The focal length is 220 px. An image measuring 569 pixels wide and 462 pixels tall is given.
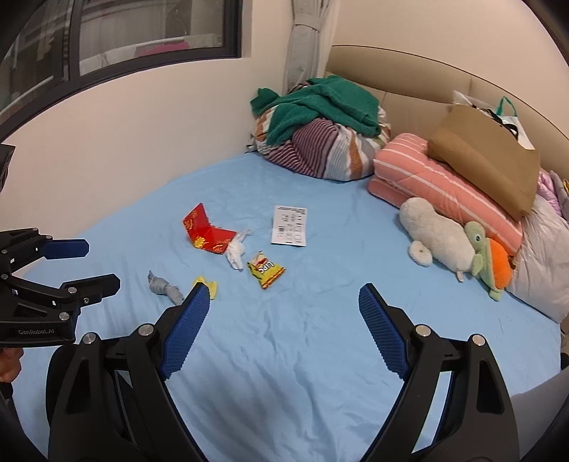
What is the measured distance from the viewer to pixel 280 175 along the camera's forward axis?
33.33 inches

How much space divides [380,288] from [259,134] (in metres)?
0.797

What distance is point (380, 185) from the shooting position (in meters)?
0.711

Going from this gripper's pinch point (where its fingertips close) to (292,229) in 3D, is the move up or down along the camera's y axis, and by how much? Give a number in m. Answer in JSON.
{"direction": "up", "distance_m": 0.034}

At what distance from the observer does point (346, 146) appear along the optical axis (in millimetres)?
704

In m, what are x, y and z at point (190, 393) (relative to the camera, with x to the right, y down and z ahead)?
(-0.160, 0.281, 0.268)

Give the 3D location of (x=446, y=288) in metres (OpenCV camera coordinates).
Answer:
(0.417, 0.153, 0.437)

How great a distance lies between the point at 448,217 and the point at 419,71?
78.3 cm

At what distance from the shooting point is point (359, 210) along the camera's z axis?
67.8 cm

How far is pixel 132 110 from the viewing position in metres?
0.552

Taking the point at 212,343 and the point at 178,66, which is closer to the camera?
the point at 212,343

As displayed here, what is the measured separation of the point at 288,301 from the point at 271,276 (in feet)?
0.219

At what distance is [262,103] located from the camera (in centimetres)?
94.3

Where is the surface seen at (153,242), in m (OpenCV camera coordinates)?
(-0.369, 0.040, 0.539)

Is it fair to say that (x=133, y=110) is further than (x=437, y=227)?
Yes

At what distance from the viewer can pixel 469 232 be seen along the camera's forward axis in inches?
18.01

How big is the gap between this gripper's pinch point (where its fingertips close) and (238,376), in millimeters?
289

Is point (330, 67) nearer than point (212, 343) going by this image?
No

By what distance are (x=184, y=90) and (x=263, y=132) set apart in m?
0.395

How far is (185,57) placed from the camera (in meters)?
0.644

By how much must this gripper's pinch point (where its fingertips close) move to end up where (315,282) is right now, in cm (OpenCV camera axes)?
(6.7, 8.0, 33.7)

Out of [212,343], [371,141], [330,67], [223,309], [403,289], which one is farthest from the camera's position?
[330,67]

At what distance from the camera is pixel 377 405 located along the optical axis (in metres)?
0.255

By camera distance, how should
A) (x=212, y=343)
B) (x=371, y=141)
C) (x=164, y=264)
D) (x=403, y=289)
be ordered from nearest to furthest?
1. (x=212, y=343)
2. (x=403, y=289)
3. (x=164, y=264)
4. (x=371, y=141)

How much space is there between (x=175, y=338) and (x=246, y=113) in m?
1.059

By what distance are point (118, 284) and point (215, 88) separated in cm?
90.3

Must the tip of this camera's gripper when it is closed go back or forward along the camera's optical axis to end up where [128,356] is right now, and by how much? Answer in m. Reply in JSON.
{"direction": "back", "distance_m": 0.074}
